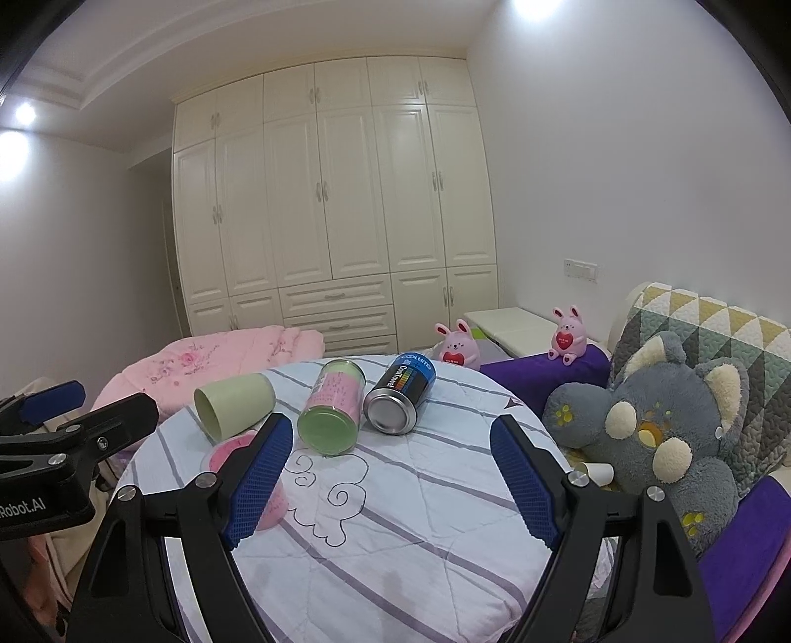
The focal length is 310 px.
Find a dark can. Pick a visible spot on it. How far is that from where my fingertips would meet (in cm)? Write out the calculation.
Where the fingertips would meet: pixel (392, 423), depth ≈ 12.9 cm
Dark can: pixel (391, 402), depth ≈ 32.9 cm
Ahead = object depth - fingertip depth = 32.9 - 12.9 = 20.0 cm
Right of the fingertips ≈ 0.0 cm
Down from the fingertips ≈ 3.3 cm
Distance = √(ahead² + right² + down²) = √(20.0² + 0.0² + 3.3²) = 20.3 cm
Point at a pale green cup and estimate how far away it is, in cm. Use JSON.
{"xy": [232, 405], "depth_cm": 34.3}
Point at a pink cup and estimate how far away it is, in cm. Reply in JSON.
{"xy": [212, 461], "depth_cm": 21.5}
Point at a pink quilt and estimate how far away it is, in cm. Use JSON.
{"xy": [193, 362], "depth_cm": 111.4}
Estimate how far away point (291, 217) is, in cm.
188.1
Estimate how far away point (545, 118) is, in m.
1.089
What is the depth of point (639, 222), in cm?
74.7
